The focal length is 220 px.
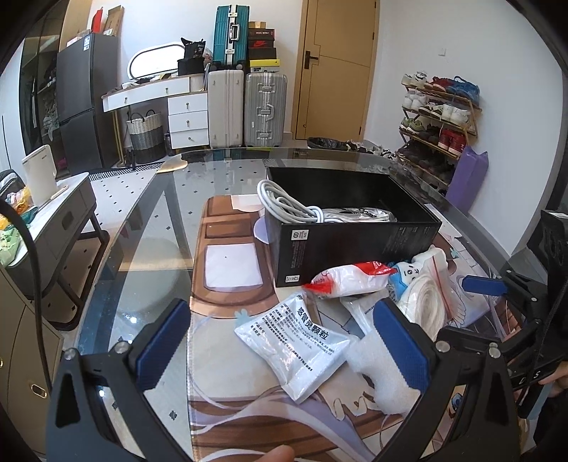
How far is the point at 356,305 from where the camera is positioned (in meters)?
0.169

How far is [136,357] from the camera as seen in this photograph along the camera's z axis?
55 mm

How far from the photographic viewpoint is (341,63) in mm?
1801

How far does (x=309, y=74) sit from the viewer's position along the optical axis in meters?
1.853

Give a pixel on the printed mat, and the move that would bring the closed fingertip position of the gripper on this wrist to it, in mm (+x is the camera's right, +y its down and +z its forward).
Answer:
(227, 402), offset (-39, 82, -13)

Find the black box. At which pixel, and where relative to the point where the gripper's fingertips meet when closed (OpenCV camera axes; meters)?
(351, 245), offset (0.061, -0.026, 0.053)

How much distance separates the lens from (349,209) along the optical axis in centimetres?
28.5

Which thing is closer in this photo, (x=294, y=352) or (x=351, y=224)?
(x=294, y=352)

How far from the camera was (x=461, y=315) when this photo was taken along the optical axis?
0.179m

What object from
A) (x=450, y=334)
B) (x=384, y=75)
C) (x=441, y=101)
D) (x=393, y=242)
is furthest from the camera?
(x=384, y=75)

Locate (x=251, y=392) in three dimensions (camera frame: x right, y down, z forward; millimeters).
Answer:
(-22, 112, 126)

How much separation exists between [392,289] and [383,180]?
0.541 feet

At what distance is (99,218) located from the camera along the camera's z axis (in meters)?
0.986

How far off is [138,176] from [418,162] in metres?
2.244

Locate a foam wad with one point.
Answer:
[382,377]

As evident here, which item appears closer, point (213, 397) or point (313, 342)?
point (213, 397)

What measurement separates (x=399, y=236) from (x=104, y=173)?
227.3 centimetres

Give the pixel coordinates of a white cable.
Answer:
[289,206]

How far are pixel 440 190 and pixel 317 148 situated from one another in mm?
1025

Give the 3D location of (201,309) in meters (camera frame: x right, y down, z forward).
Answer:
(-0.073, 0.065, 0.178)

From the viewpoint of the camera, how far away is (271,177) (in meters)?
0.229

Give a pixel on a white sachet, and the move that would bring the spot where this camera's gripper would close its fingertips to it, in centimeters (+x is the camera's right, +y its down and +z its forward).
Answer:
(295, 347), offset (1.0, 5.0, 2.1)
